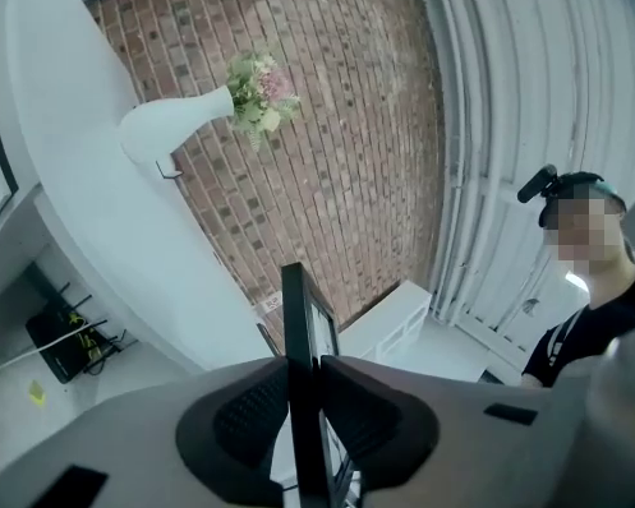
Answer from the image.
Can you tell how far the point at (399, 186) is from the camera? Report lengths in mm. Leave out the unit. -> 1197
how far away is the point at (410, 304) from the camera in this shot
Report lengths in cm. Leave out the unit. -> 147.1
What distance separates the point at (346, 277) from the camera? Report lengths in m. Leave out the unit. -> 1.284
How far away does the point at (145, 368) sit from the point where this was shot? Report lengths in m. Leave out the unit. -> 0.466
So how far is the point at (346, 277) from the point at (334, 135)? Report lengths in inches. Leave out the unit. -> 33.8
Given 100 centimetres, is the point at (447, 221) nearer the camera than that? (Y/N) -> N
